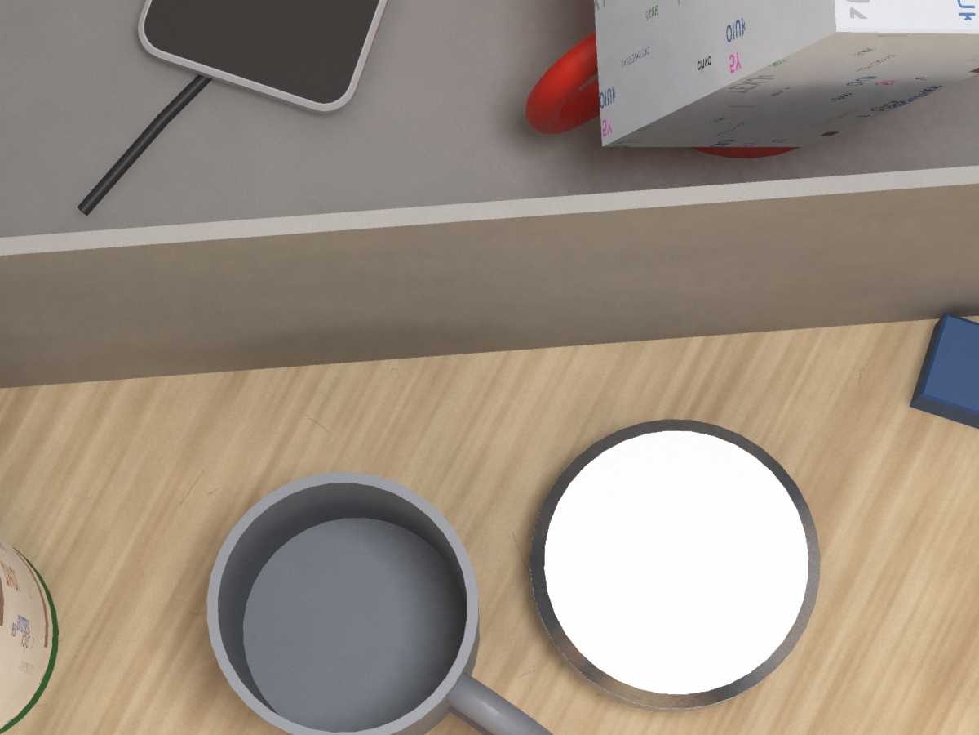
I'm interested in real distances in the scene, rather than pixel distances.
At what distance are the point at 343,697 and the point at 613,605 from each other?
0.293 ft

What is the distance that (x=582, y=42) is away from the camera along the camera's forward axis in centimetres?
97.2

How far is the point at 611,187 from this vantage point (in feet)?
3.48

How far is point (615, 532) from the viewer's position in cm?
101.5

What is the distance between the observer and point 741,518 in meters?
1.01

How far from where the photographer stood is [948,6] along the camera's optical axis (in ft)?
2.62

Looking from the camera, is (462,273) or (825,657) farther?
(825,657)

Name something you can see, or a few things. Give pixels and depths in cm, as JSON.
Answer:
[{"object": "can", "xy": [674, 565], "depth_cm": 101.3}]

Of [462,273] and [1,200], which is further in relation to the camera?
[1,200]

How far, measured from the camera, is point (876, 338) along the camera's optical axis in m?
1.06

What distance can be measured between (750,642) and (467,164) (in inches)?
6.79

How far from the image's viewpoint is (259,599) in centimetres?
104.3

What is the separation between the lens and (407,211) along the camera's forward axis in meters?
0.84

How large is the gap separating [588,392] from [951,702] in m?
0.14

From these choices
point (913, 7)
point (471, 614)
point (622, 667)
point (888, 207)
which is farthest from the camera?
point (622, 667)

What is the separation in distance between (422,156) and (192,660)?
0.552ft

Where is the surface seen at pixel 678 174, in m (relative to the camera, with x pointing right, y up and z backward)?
(0.058, 0.059, -1.062)

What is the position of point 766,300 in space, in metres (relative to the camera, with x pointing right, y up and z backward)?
(0.080, 0.019, -0.997)
